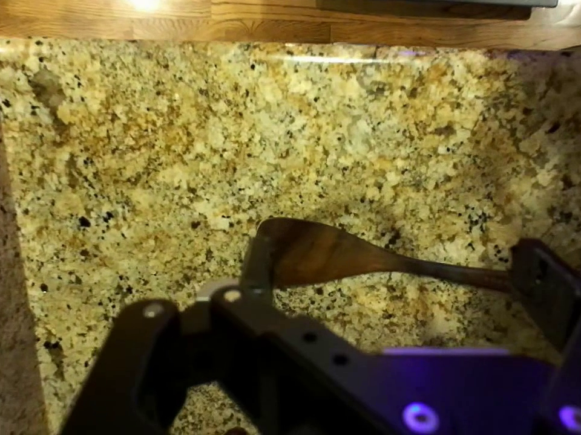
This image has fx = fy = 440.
Input: Compute the depth of the spot at pixel (425, 267) in camera coordinates.
[1] 223 mm
[2] 452 mm
[3] 916 mm
Output: 2
Input: So how far away from us is the spot at pixel (27, 145) in this picture?
[1] 226 mm
[2] 2050 mm
[3] 982 mm
[4] 471 mm
Output: 4
Input: Estimate how far from the lens the spot at pixel (95, 217) is.
[1] 482 mm
[2] 4474 mm
[3] 2129 mm
[4] 1013 mm
Output: 1
Input: Checking: how far is the spot at pixel (551, 231) from my camera right now?
[1] 302 mm
[2] 426 mm
[3] 600 mm
[4] 214 mm
Output: 2
Input: Who's closer to the camera, the spot at pixel (303, 20) or the spot at pixel (116, 257)?
[1] the spot at pixel (116, 257)
[2] the spot at pixel (303, 20)
Output: 1
Input: More than 650 mm between the camera and the spot at pixel (416, 43)?
[1] Yes
[2] No
Output: 1
